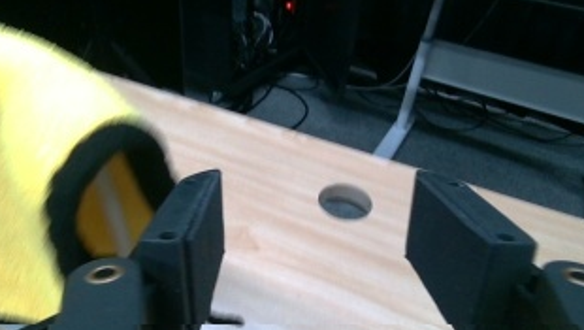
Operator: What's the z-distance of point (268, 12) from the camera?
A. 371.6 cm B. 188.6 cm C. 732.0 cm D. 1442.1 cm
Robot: B. 188.6 cm
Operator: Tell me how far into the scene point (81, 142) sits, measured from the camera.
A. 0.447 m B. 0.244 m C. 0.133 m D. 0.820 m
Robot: C. 0.133 m
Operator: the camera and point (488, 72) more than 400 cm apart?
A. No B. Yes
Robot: A. No
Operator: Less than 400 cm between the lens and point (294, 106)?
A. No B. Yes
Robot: B. Yes
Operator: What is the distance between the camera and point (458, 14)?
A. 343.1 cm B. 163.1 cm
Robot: B. 163.1 cm
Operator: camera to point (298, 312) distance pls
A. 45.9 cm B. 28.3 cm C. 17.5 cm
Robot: B. 28.3 cm
